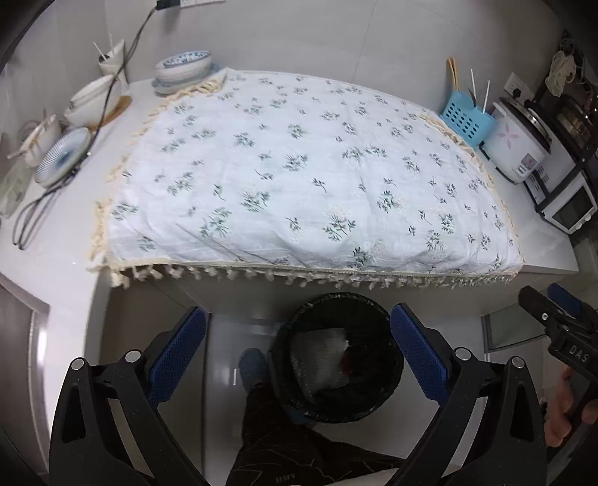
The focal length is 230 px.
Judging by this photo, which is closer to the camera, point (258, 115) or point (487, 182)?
point (258, 115)

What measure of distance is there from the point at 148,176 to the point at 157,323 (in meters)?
0.341

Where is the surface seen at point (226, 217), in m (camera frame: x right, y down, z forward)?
(-0.087, -0.035, 0.275)

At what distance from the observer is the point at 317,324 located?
54.5 centimetres

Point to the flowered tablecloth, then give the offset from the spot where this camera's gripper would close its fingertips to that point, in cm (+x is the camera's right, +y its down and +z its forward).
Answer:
(299, 169), offset (0.4, -15.1, 20.6)

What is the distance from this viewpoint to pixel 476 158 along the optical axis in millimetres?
462

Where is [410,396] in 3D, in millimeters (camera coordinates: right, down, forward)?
(586, 773, 889)

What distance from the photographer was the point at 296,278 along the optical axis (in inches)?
15.12

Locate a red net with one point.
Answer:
(348, 361)

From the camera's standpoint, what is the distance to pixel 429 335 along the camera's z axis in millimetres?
78

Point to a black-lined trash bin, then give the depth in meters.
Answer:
(389, 348), 0.464 meters

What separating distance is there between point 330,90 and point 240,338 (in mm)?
1022

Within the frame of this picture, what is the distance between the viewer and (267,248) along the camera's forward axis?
11.39 inches

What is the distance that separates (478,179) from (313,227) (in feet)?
1.579

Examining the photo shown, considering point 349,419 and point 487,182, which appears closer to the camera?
point 349,419

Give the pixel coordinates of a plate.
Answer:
(64, 155)

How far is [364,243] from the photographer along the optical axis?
29.0 centimetres

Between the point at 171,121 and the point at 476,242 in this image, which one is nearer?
the point at 476,242

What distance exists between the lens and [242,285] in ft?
1.730

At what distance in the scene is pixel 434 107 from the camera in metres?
0.561
